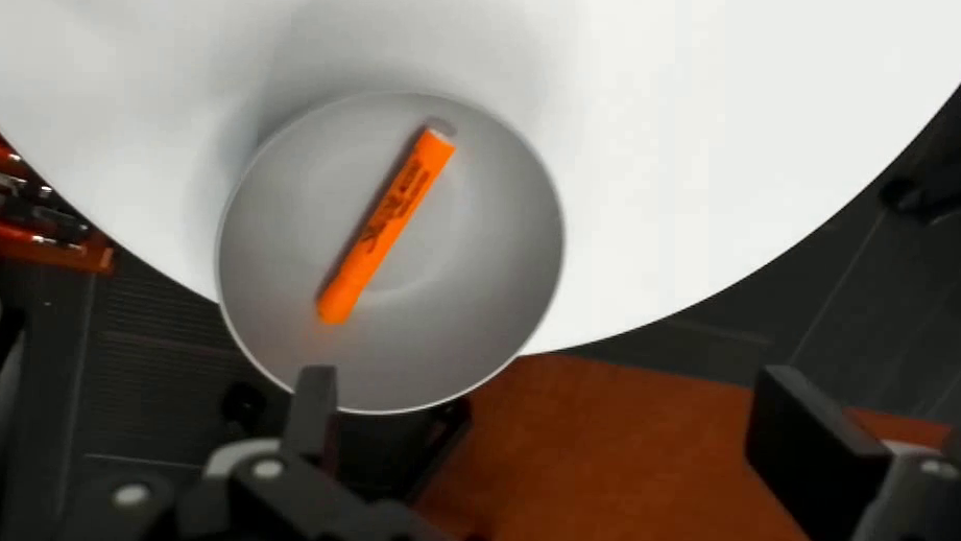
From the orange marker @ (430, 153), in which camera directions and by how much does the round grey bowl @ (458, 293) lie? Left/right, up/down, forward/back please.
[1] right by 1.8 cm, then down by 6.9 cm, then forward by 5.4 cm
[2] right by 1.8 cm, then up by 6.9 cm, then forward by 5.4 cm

[1] right by 1.8 cm, then down by 6.9 cm, then forward by 5.4 cm

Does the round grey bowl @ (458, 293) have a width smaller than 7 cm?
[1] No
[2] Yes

[1] No

